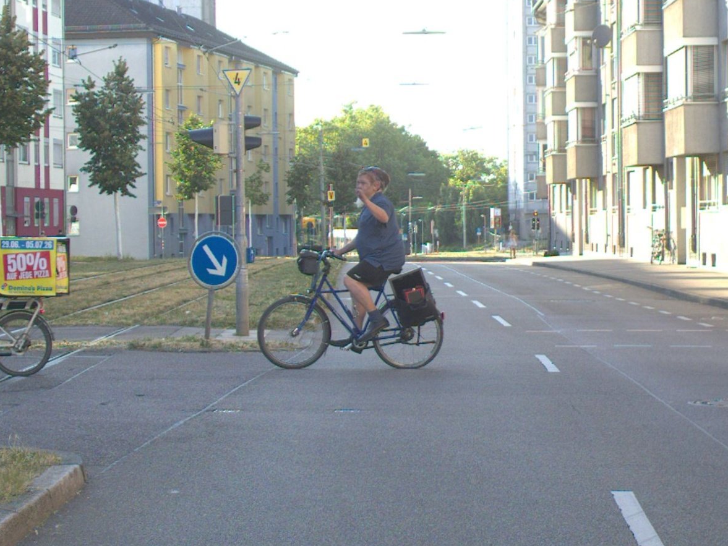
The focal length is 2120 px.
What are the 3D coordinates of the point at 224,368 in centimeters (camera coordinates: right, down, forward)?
(-139, 95, 2117)

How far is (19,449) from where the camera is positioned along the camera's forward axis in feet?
42.2

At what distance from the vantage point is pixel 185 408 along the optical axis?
16.8m

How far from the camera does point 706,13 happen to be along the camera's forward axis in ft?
175

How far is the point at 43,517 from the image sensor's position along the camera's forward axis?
10030 mm

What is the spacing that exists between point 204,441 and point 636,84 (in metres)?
61.5

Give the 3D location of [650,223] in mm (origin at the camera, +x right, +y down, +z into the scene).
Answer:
(9700, -1661, 71469)

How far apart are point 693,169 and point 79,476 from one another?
51.1 m

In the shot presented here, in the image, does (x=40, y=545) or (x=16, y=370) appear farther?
(x=16, y=370)

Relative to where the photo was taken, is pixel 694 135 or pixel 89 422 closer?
pixel 89 422

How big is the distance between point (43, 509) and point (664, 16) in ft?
179

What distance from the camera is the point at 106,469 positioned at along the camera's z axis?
12637 millimetres

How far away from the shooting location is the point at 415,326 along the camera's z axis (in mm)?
21120

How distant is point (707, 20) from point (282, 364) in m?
33.5

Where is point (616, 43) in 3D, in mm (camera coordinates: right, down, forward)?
(9201, -8275, 76838)

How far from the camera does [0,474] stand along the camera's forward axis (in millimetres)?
11393

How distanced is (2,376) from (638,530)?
10.4 meters

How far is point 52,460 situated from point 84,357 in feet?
34.6

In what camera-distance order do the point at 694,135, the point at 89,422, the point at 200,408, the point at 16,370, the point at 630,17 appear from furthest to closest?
the point at 630,17 → the point at 694,135 → the point at 16,370 → the point at 200,408 → the point at 89,422

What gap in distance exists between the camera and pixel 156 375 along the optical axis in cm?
2005

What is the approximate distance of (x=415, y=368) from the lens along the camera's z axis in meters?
21.4

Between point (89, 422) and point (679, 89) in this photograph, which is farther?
point (679, 89)

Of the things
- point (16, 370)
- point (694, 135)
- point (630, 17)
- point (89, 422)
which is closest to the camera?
point (89, 422)
